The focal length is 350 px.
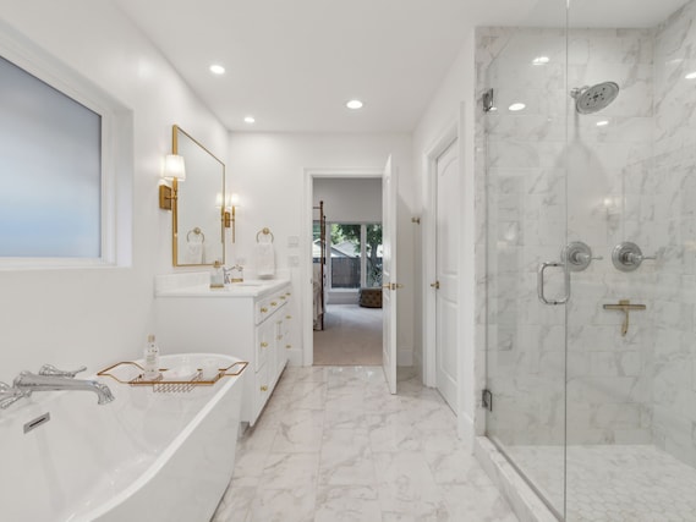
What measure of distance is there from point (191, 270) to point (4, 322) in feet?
4.90

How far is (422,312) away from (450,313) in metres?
0.63

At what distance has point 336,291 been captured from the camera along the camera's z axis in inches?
325

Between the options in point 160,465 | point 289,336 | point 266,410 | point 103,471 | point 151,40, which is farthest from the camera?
point 289,336

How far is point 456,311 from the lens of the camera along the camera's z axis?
252cm

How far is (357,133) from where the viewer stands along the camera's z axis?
12.4 feet

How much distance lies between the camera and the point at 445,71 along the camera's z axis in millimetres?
2560

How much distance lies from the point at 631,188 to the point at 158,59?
2.87 meters

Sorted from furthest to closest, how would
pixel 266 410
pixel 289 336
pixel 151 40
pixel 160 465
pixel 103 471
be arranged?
pixel 289 336
pixel 266 410
pixel 151 40
pixel 103 471
pixel 160 465

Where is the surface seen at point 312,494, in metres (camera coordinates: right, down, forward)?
(-0.17, 1.13, 1.71)

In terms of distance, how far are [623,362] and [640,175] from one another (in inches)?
38.2

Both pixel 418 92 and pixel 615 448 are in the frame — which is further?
pixel 418 92

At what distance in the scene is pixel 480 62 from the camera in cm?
206

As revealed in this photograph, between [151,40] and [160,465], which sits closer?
[160,465]

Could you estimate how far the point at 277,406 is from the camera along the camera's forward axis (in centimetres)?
269

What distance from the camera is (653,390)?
1812 mm

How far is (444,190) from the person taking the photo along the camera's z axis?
2.87 metres

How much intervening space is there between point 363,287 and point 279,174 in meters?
4.71

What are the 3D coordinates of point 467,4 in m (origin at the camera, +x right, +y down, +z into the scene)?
(0.64, -1.37, 1.88)

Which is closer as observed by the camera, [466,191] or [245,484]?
[245,484]

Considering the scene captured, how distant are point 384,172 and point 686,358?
2.55 m

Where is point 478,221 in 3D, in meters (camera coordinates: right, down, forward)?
(0.77, -0.23, 2.07)

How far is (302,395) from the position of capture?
2.91m
